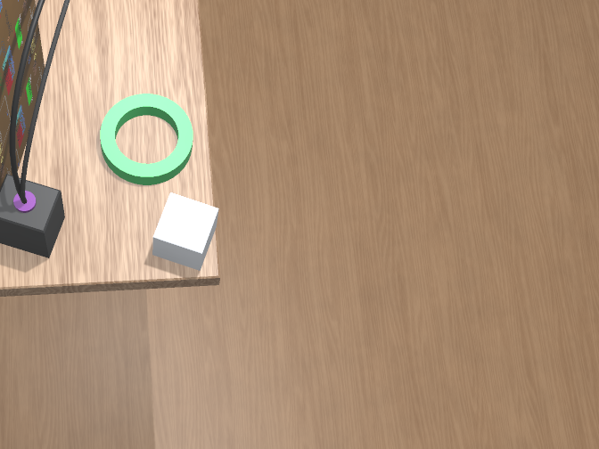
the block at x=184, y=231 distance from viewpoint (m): 1.47
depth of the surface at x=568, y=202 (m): 2.57
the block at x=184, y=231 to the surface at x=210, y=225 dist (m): 0.03
